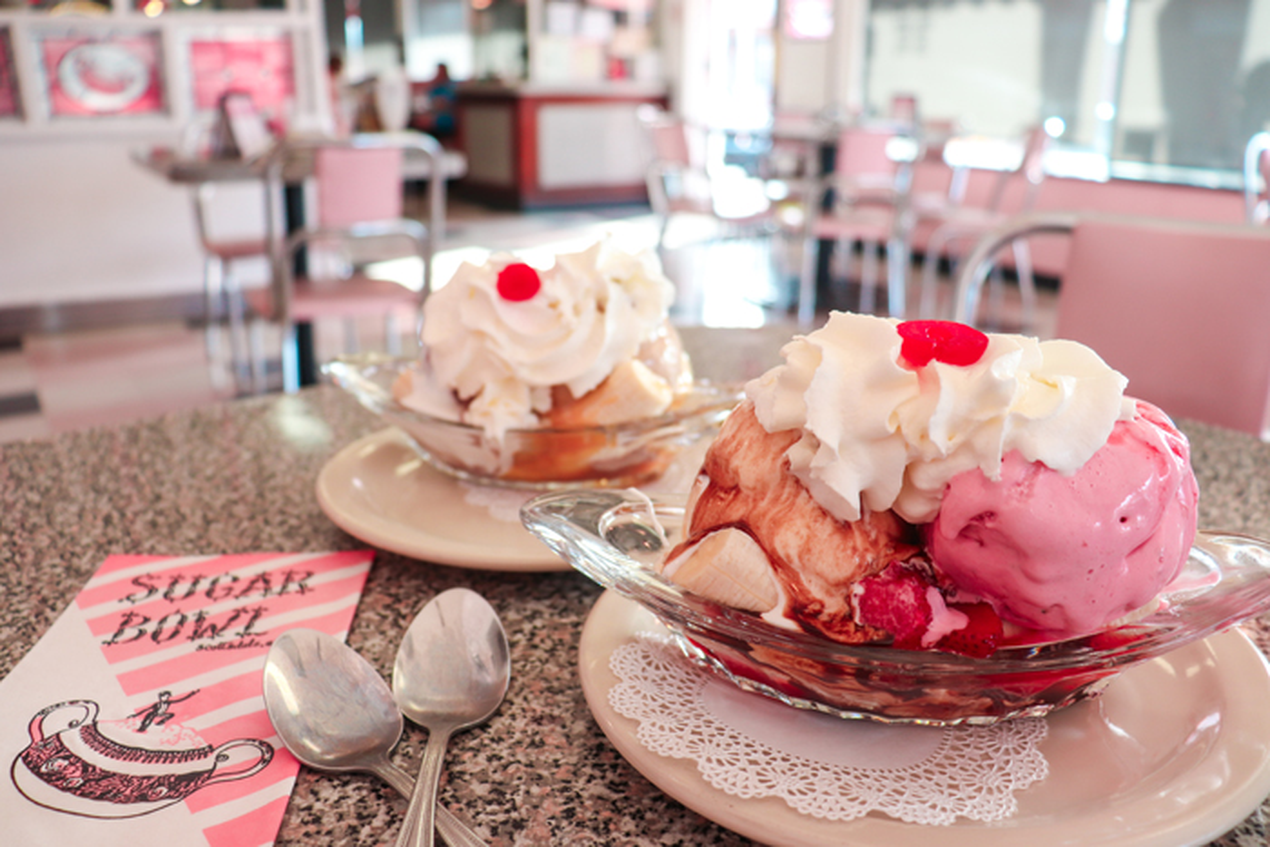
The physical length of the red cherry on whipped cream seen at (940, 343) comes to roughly 23 mm.
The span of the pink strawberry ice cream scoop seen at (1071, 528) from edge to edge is 67 mm.
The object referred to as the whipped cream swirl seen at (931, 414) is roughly 96 mm long.
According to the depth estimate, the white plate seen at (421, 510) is 499 mm from the camera.
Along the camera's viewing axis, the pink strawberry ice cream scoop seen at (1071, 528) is 315 mm out.
